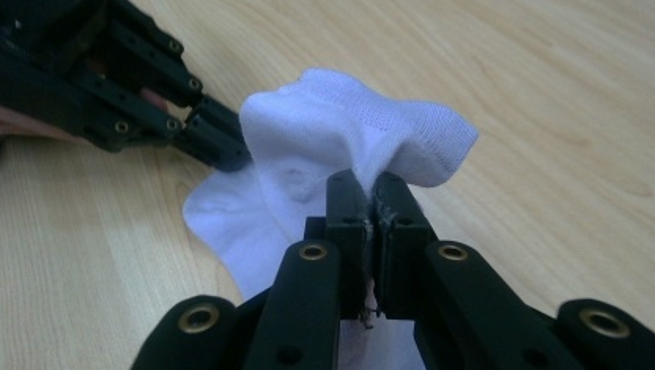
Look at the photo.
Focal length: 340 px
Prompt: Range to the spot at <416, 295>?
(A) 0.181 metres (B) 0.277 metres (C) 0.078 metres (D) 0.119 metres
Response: (C)

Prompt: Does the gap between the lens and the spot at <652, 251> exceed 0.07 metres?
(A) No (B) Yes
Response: (B)

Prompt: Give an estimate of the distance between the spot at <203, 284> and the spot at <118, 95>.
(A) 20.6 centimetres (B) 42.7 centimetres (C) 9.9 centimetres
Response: (C)

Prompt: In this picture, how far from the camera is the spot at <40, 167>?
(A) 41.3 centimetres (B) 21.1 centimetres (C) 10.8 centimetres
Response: (B)

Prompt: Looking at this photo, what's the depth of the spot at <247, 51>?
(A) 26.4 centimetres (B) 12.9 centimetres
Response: (A)

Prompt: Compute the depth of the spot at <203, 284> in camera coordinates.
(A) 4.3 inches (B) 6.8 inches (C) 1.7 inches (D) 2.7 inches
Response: (B)

